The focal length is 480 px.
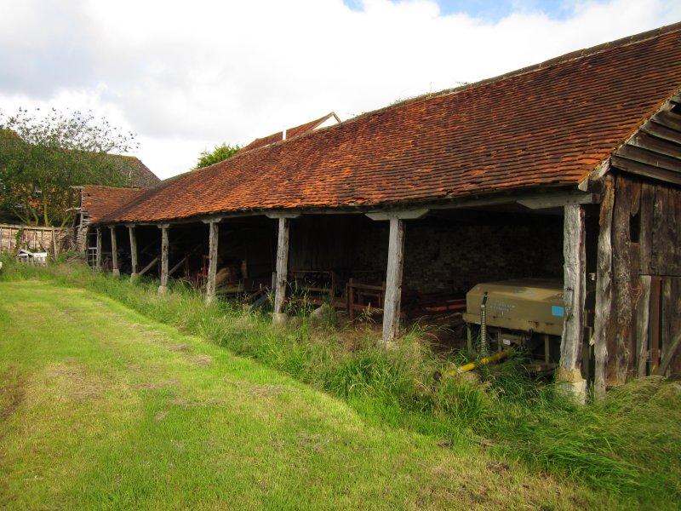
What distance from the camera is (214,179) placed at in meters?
15.5

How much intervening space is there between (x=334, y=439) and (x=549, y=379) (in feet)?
10.5

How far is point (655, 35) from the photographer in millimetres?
7727

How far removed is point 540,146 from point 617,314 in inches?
89.9

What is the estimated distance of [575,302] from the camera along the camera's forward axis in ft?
16.9

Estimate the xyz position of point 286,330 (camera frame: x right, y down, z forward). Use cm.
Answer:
(-93, 129, 823)

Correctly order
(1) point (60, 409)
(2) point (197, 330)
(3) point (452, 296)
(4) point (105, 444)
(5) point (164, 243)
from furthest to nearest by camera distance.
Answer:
(5) point (164, 243) → (3) point (452, 296) → (2) point (197, 330) → (1) point (60, 409) → (4) point (105, 444)

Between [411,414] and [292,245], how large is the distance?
734 centimetres

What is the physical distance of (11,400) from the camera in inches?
206

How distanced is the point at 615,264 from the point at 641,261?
629mm

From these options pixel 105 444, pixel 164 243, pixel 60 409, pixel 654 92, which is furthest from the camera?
pixel 164 243

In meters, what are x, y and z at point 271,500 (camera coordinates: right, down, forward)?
(-0.50, 1.76, 3.46)

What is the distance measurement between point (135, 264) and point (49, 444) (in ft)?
44.6

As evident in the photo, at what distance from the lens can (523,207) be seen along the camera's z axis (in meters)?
7.53

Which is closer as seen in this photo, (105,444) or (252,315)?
(105,444)

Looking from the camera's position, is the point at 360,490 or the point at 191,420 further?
the point at 191,420

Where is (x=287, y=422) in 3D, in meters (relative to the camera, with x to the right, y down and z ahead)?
(-0.54, 1.68, 4.86)

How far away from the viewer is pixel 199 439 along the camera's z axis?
14.3 feet

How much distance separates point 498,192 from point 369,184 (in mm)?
2813

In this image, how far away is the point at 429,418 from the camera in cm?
482

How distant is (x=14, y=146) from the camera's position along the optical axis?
26375 mm

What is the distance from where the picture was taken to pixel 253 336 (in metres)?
7.97

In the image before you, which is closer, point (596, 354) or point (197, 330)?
point (596, 354)
